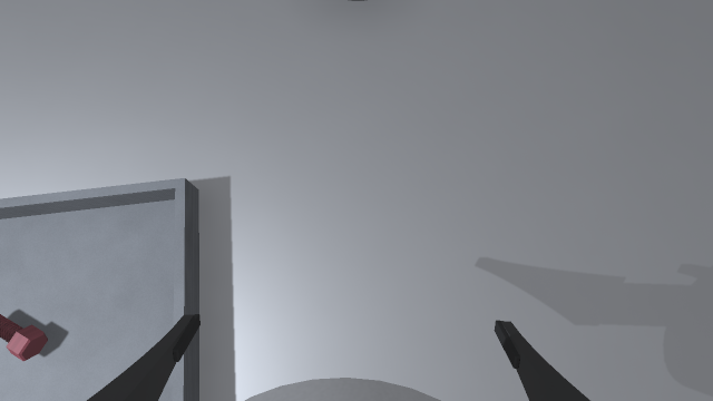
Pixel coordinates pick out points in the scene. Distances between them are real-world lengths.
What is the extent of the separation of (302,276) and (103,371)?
0.410 ft

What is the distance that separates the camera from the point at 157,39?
325mm

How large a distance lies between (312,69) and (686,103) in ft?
0.833

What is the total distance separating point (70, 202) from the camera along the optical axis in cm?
26.9

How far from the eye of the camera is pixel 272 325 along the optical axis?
0.262 metres

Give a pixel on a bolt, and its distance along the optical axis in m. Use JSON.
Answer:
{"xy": [21, 339], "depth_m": 0.246}

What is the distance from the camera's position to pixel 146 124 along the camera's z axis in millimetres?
305

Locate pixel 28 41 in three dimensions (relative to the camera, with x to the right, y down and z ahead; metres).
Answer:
(-0.243, -0.117, 0.328)

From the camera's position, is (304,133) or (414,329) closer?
(414,329)

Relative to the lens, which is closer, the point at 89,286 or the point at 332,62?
the point at 89,286

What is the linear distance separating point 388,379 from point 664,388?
0.153 m

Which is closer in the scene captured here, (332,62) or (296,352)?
(296,352)

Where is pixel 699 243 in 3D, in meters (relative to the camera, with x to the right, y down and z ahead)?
(0.207, 0.026, 0.269)

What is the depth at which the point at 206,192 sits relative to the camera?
28.9cm

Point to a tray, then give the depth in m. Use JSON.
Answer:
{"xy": [98, 285], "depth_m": 0.270}

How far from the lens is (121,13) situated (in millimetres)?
333

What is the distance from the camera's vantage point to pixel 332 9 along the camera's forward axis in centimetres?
32.8

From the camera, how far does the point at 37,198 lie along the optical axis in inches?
10.49

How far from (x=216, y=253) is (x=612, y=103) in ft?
0.912
